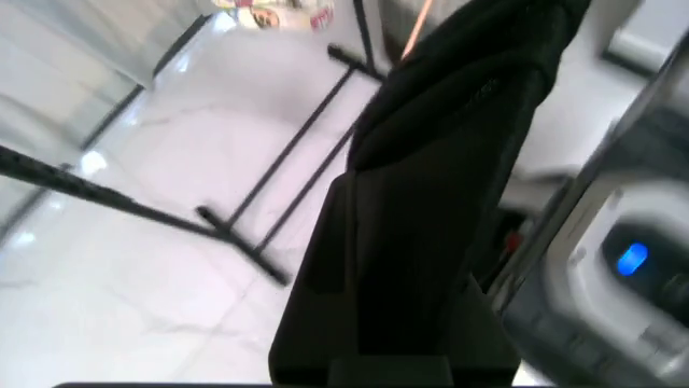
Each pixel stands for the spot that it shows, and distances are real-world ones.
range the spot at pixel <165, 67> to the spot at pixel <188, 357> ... 41.8 inches.
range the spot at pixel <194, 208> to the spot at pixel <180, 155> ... 8.5 inches.
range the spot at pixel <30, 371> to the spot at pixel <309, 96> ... 48.9 inches.
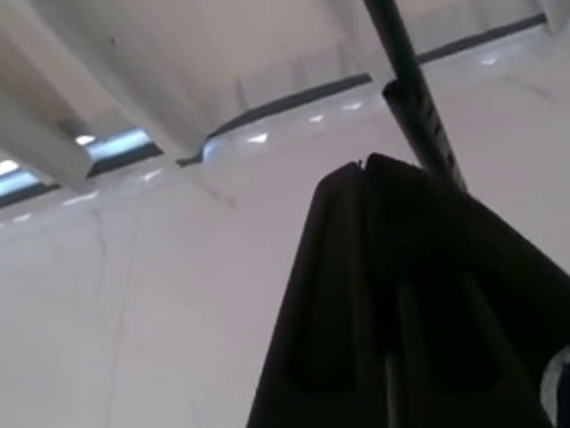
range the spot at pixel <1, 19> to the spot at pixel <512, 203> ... 42.5 inches.
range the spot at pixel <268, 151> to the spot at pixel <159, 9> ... 15.7 inches.
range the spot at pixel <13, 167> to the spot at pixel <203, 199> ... 24.0 inches.
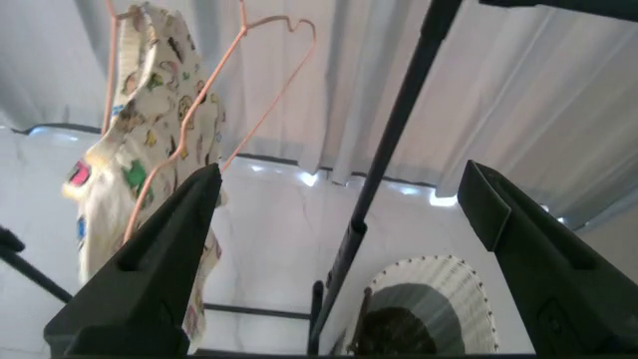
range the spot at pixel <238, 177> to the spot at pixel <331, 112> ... 19.9 inches.
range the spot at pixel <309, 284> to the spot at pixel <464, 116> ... 33.5 inches.
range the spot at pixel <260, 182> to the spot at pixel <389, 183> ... 22.9 inches.
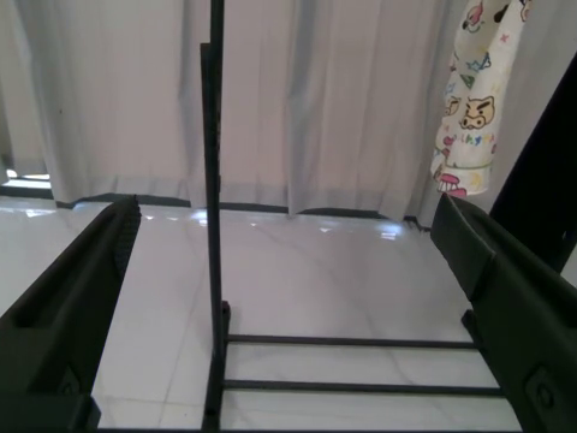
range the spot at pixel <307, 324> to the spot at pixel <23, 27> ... 48.7 inches.
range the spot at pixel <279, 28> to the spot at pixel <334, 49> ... 7.9 inches.
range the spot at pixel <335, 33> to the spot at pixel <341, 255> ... 29.6 inches.
